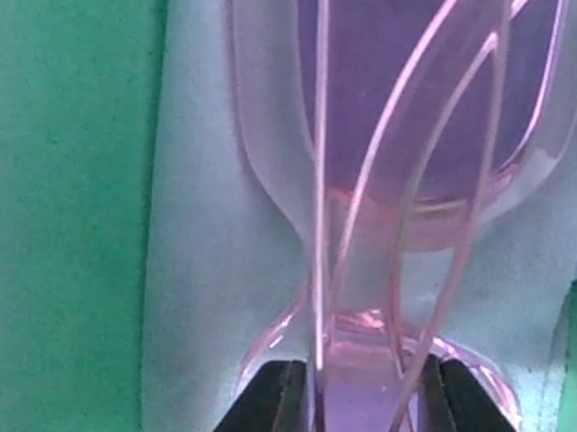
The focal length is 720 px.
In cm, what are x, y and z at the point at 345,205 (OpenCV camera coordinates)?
(0.8, -0.1, 9.6)

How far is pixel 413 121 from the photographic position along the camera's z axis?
0.09 meters

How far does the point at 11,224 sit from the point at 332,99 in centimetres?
4.1

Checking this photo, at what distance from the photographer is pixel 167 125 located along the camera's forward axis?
0.10 meters

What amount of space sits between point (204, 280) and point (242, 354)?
1.2 centimetres

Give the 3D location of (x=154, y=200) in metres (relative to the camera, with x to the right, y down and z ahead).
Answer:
(-0.019, -0.002, 0.103)

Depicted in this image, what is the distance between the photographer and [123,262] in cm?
10.2

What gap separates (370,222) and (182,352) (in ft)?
0.11

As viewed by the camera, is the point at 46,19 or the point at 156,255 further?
the point at 156,255

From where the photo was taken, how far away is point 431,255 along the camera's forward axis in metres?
0.10

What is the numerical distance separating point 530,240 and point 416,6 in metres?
0.03

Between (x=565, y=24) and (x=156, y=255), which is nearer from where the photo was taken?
(x=565, y=24)

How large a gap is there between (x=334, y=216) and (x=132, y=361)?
0.04 meters

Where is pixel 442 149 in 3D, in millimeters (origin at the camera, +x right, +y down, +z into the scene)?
(20, -9, 92)

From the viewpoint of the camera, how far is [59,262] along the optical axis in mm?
91

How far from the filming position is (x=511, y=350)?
10.1 centimetres

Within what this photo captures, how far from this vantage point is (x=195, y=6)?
0.303 ft

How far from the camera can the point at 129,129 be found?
97mm

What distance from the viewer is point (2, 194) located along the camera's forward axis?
0.08 metres
